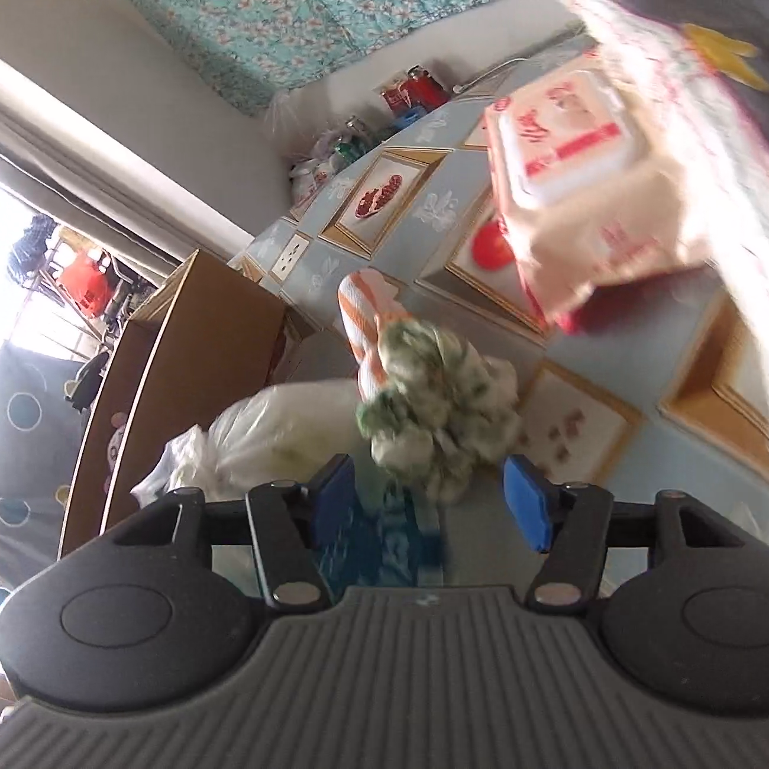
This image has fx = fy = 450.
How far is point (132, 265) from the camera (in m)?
1.68
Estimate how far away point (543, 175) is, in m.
0.23
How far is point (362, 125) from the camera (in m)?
1.63
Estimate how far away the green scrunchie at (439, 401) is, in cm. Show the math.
Actual size ≈ 7.8 cm
Opposite edges: (398, 479), (470, 344)
Size in the image = √((470 − 398)² + (479 − 344)²) = 153 px
Depth = focal length × actual size ÷ size in the image = 450 × 7.8 ÷ 153 = 22.9 cm
